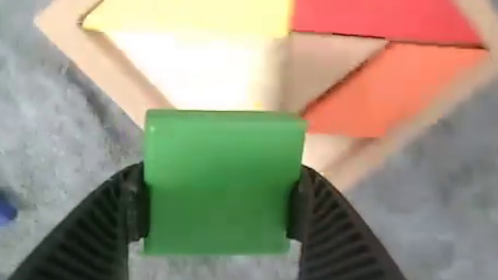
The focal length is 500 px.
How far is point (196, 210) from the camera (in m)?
0.12
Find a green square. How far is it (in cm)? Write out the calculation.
Pixel: (221, 168)
Opposite edges: (145, 181), (292, 185)
Size in the image = √((292 − 145)² + (185 − 181)²) = 147 px
Physical size ≈ 3.4 cm
Depth = focal length × physical size ÷ size in the image = 500 × 3.4 ÷ 147 = 11.6 cm
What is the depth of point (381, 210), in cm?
20.7
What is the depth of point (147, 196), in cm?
11.6
